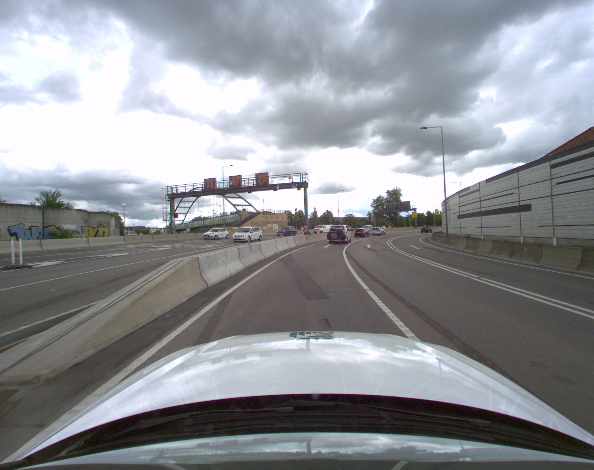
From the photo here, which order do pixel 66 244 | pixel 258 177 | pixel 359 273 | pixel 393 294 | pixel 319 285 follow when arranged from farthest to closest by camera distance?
1. pixel 258 177
2. pixel 66 244
3. pixel 359 273
4. pixel 319 285
5. pixel 393 294

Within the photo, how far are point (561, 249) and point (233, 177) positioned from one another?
30.2 m

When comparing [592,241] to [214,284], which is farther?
[592,241]

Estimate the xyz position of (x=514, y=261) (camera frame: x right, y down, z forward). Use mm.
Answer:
(10300, 1222, 12518)

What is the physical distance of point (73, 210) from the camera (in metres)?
28.6

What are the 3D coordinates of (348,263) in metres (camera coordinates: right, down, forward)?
(2.32, 1.23, 12.03)

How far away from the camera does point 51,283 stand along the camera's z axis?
864cm

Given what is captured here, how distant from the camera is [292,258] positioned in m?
14.5

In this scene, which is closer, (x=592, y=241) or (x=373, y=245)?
(x=592, y=241)

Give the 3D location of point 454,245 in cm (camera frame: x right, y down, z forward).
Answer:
(1311, 89, 2217)

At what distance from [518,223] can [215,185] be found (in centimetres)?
3014

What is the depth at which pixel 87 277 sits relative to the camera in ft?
32.1

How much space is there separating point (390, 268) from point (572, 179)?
30.7ft

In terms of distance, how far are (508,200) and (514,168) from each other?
6.38 feet

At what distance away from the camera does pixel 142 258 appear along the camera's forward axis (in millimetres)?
15370

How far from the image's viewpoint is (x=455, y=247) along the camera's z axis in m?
21.2

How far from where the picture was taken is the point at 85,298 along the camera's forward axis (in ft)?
22.0

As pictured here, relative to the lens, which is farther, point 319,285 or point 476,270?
point 476,270

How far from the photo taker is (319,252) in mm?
17640

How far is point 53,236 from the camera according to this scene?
27026 millimetres

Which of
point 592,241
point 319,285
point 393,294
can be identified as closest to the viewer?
point 393,294

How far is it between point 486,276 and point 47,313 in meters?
11.4

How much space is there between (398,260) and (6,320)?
1318cm
